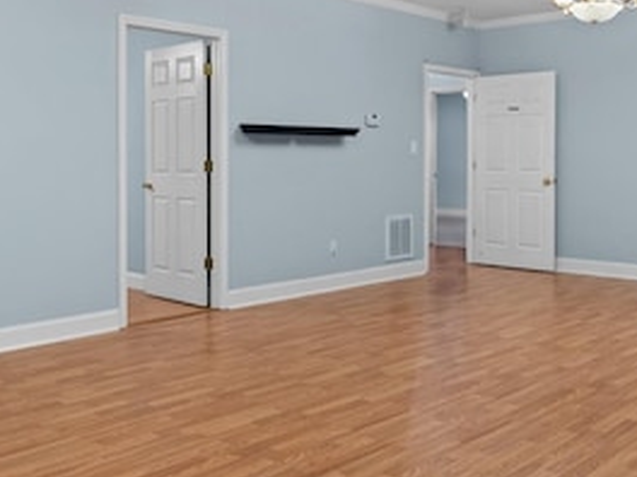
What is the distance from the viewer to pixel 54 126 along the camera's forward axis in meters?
5.17

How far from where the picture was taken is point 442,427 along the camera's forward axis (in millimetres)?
3668

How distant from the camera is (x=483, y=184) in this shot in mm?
8797

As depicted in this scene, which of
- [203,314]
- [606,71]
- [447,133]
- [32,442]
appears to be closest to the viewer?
[32,442]

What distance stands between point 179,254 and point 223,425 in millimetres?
3142

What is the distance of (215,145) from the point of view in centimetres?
626

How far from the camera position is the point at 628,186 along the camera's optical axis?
781cm

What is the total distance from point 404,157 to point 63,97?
3795mm

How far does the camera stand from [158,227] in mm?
6935

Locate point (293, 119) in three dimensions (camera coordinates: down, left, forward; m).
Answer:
(-1.08, 0.23, 6.77)

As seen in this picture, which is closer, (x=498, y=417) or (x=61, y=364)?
(x=498, y=417)

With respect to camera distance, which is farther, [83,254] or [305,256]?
[305,256]

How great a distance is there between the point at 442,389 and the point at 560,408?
2.06 feet

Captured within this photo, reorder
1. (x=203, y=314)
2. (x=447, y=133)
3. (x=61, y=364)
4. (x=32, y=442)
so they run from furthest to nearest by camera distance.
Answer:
(x=447, y=133), (x=203, y=314), (x=61, y=364), (x=32, y=442)

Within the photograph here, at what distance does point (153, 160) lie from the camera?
693cm

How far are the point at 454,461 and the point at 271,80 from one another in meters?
4.11

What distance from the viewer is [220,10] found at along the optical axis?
240 inches

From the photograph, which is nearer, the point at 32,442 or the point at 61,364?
the point at 32,442

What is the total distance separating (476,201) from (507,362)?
4363 mm

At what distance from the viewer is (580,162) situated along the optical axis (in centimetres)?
813

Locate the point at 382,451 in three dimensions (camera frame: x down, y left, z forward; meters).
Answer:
(0.89, -0.27, 3.39)

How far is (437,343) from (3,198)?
9.87 ft

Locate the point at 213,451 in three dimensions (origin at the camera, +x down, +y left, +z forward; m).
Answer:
(0.89, 0.44, 3.39)
